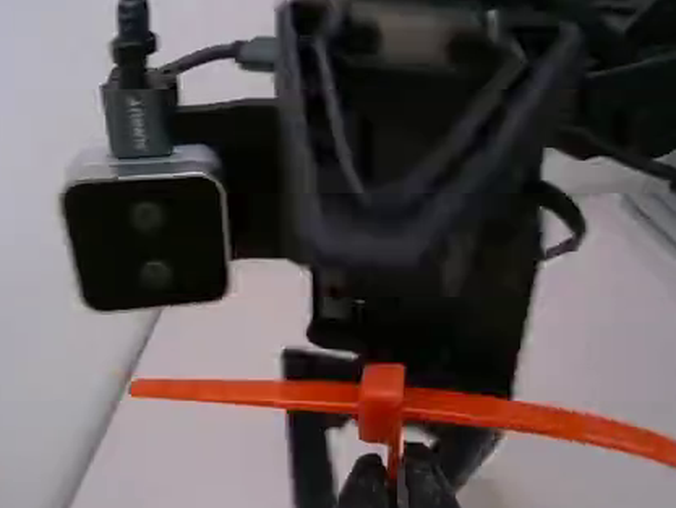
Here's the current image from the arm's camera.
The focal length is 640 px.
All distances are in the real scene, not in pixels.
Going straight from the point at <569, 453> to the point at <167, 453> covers 15.1 inches.
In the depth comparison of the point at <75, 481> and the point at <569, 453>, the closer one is the point at <569, 453>.
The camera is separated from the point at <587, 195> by 36.7 inches.
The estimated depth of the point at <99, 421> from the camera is 27.8 inches.
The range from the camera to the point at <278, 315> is 32.8 inches.
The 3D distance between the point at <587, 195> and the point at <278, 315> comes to 19.5 inches.
